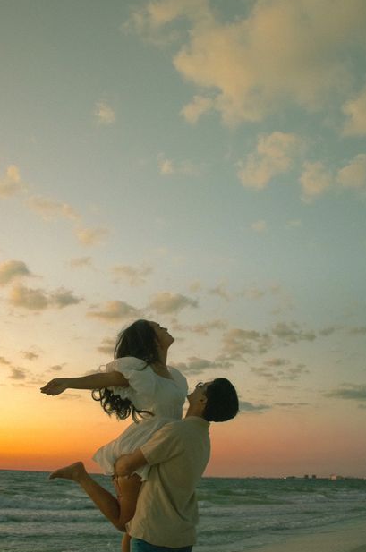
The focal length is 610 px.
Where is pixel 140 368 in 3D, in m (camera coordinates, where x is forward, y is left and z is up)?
(3.31, 0.23, -0.50)

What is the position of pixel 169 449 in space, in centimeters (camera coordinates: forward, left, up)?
(296, 7, -84)

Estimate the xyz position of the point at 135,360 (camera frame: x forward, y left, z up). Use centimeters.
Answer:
(332, 26, -46)

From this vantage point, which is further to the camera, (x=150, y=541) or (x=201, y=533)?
(x=201, y=533)

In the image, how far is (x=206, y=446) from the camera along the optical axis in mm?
3102

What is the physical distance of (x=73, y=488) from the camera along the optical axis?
2715cm

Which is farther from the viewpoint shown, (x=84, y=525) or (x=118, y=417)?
(x=84, y=525)

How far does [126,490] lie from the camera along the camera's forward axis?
10.3 ft

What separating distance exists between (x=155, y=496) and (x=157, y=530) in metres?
0.16

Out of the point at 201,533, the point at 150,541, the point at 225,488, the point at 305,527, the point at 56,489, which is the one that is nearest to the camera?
the point at 150,541

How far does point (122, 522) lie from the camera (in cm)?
316

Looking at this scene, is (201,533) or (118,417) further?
(201,533)

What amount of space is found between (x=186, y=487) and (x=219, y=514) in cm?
1589

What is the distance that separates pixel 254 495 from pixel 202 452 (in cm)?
3077

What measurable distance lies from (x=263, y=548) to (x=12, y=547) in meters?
4.43

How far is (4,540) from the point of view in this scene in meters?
10.1

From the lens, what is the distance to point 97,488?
3.19m

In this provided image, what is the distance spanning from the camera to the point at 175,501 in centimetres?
302

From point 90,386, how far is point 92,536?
9270mm

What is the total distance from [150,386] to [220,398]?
0.41 meters

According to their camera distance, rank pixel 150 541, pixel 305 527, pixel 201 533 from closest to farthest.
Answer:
pixel 150 541 < pixel 201 533 < pixel 305 527

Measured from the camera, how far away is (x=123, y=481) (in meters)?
3.13

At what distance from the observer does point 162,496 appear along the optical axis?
9.83 ft
